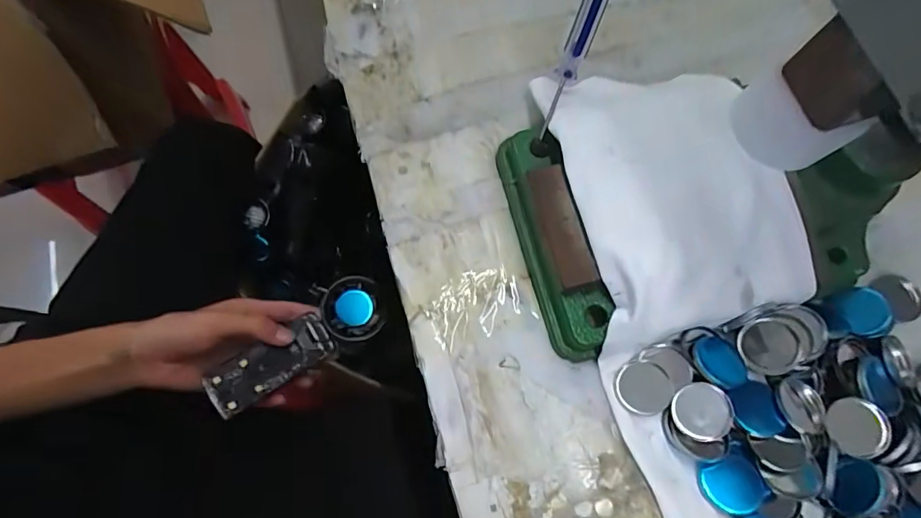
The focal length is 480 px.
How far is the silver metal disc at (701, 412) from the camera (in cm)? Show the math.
Endpoints: (670, 412), (732, 412)
True size ≈ 3.5 cm
Apparent size = 732 - 670 = 62 px
Distance = focal length · true size / apparent size = 480 · 3.5 / 62 = 27.1 cm
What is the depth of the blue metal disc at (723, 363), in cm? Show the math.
Endpoints: (701, 337), (734, 388)
True size ≈ 3.6 cm
Apparent size = √((734 - 701)² + (388 - 337)²) = 61 px
Distance = focal length · true size / apparent size = 480 · 3.6 / 61 = 28.3 cm
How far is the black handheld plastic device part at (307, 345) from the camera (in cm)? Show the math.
Endpoints: (220, 416), (381, 384)
True size ≈ 14.4 cm
Apparent size = √((381 - 220)² + (416 - 384)²) = 164 px
Distance = focal length · true size / apparent size = 480 · 14.4 / 164 = 42.1 cm
